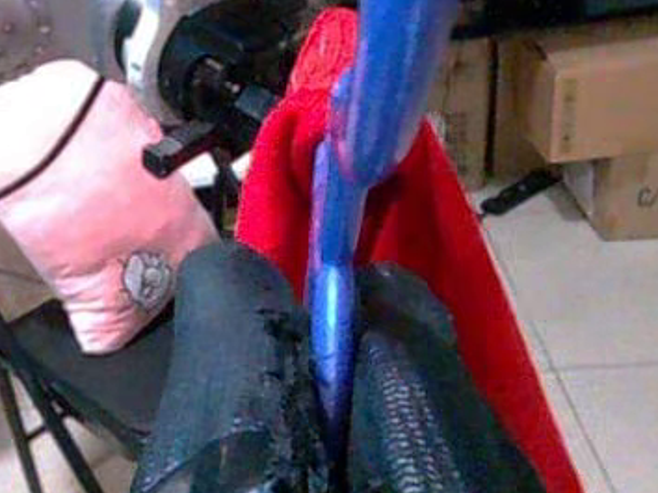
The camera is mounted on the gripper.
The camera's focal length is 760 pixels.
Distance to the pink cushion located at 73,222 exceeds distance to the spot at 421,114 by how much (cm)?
Roughly 81.7 centimetres
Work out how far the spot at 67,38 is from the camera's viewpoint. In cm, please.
Roughly 34.1 centimetres
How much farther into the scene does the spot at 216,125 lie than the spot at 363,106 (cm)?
Roughly 24.5 centimetres
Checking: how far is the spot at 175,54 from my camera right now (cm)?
Roughly 31.1 centimetres
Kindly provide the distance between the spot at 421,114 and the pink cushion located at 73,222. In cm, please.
Roughly 87.6 centimetres
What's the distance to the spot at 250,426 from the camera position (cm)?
Roughly 6.1 centimetres
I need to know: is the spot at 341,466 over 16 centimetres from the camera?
Nope
